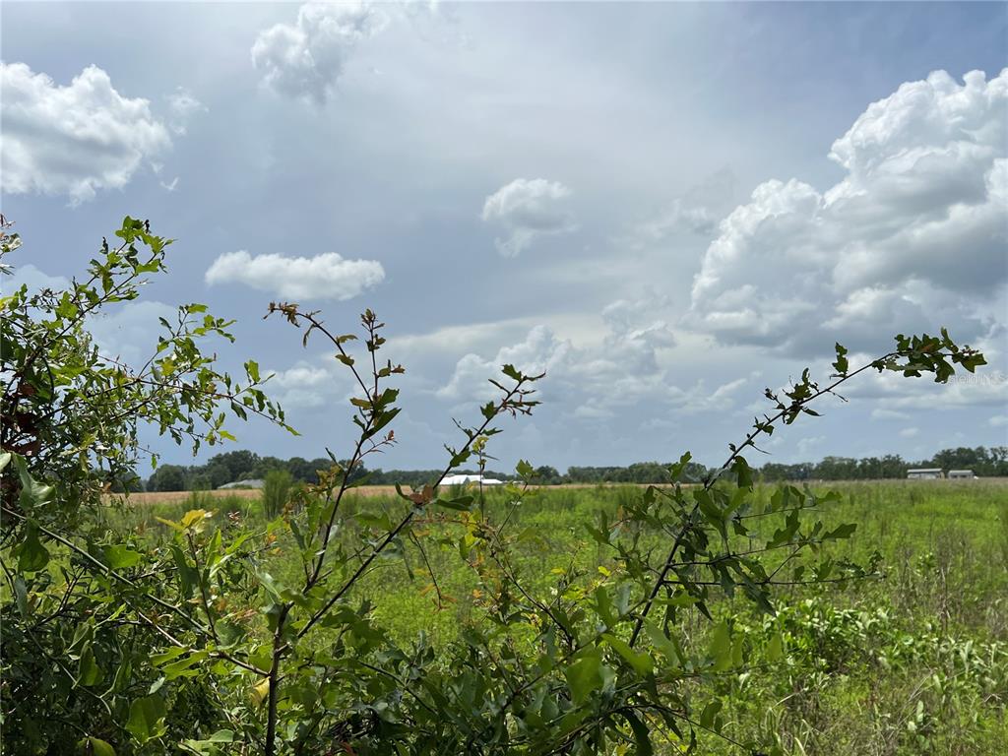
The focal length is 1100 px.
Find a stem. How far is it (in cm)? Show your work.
Location: (721, 471)
Opposite edges: (630, 644), (890, 351)
Size in the image = sqrt((890 - 630)^2 + (644 - 351)^2) = 392 px
True size ≈ 65.0 cm
Depth = focal length * true size / size in the image = 1100 * 65.0 / 392 = 182.4 cm
